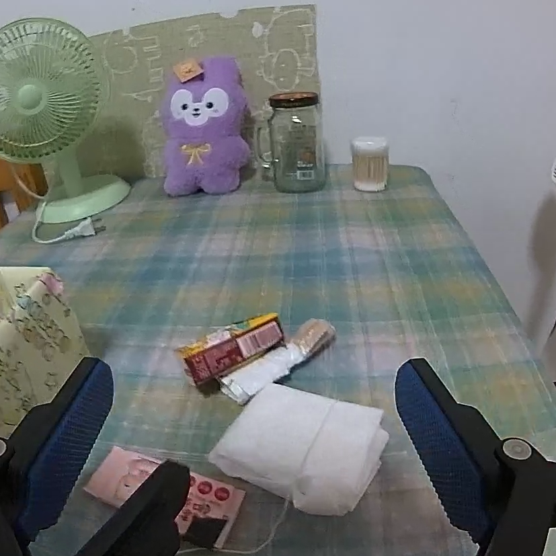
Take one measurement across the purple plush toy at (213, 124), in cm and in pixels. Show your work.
Physical size ≈ 12.1 cm
Endpoints: (164, 127), (241, 123)
Size in the image = sqrt((241 - 164)^2 + (127 - 123)^2) = 77 px
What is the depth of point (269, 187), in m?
0.640
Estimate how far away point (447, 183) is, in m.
0.688
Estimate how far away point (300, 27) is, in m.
0.595
